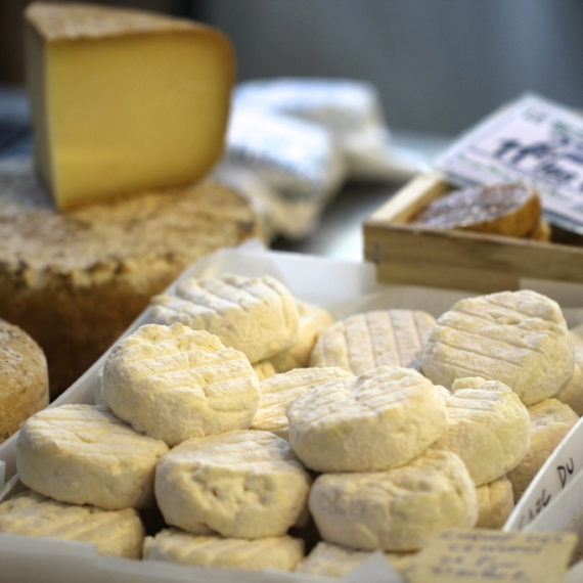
* **the soft cheese with wrinkled rind near <395, 503> camera depth:** 0.559 m
* **object length the soft cheese with wrinkled rind near <395, 503>:** 0.063 m
